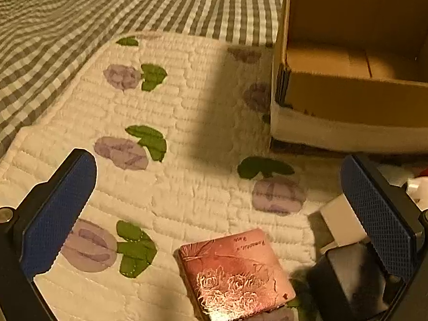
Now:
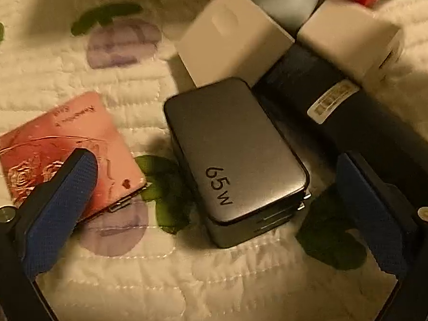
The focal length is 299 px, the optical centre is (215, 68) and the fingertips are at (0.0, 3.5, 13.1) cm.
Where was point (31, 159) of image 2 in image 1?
[216, 269]
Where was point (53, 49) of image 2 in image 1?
[222, 182]
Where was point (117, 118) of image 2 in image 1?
[275, 251]
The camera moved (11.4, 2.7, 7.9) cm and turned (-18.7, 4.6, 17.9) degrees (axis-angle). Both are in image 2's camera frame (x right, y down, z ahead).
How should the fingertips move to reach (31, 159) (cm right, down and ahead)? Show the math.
Match in image 1: (216, 269)
Lens distortion: too large to triangulate
Estimated depth ≈ 12.7 cm
Right of the camera ≈ -9.5 cm
Down from the camera ≈ 4.7 cm
From the fingertips = (right, down, depth) − fingertips = (-9.5, 4.7, 12.7) − (0.0, 3.5, 13.1) = (-9.5, 1.2, -0.4) cm
Would closing now pinch that exact spot? no
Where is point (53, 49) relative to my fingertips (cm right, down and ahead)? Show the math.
Match in image 1: (222, 182)
Lens distortion: too large to triangulate
Estimated depth ≈ 18.5 cm
Right of the camera ≈ -11.2 cm
Down from the camera ≈ -1.3 cm
From the fingertips = (right, down, depth) − fingertips = (-11.2, -1.3, 18.5) − (0.0, 3.5, 13.1) = (-11.2, -4.8, 5.4) cm
Would closing now pinch that exact spot? no
